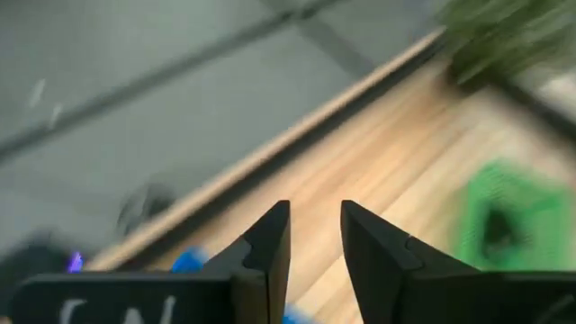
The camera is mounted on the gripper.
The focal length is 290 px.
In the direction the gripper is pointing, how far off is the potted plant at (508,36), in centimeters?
31 centimeters
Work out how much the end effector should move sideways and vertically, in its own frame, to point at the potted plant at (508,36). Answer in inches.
11 inches to the right, 3 inches up
